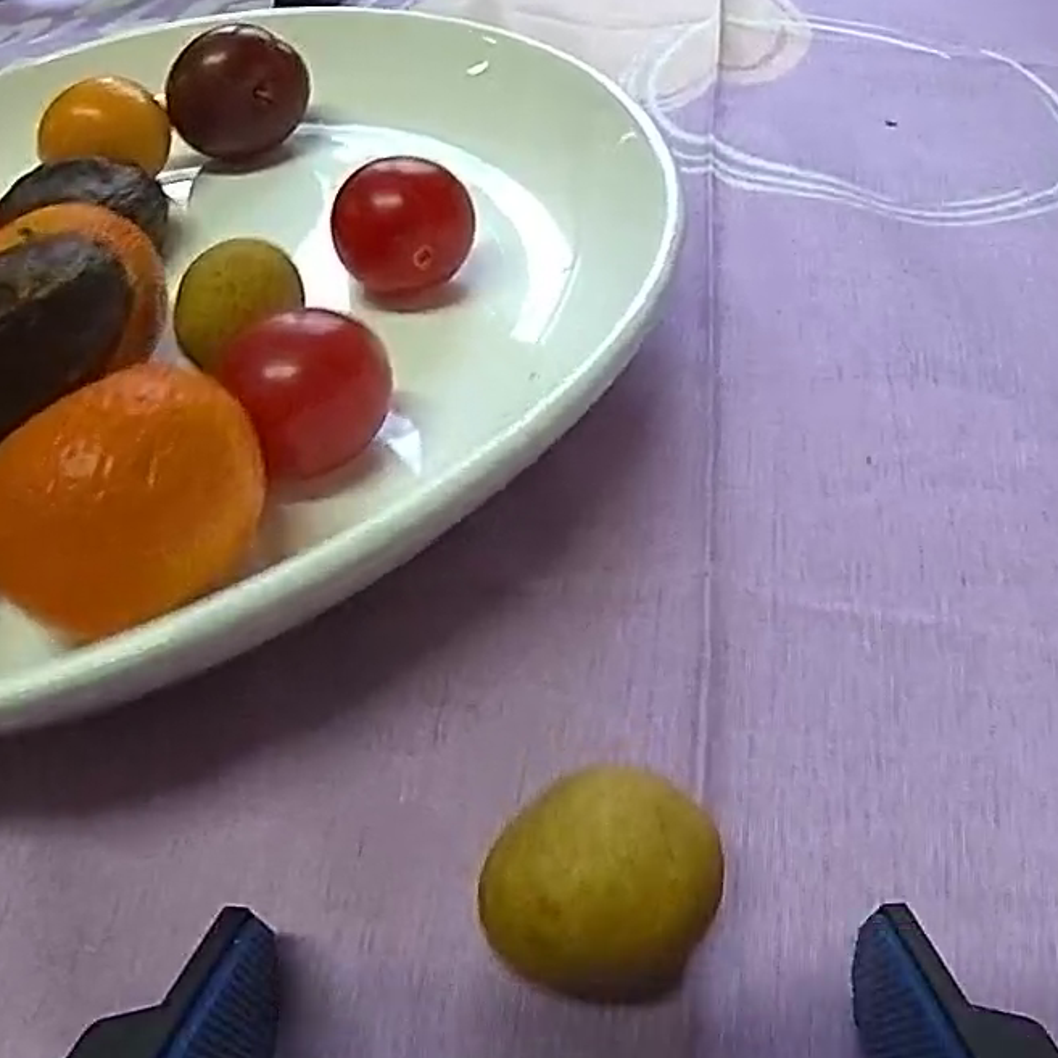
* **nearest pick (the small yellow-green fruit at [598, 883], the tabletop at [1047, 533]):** the small yellow-green fruit
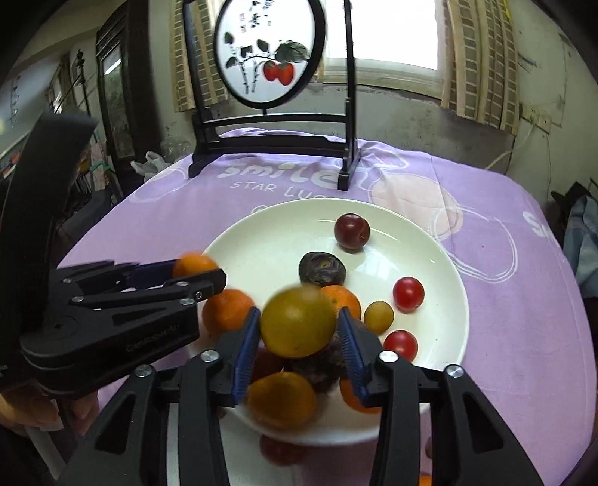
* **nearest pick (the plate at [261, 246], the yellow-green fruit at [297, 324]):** the yellow-green fruit
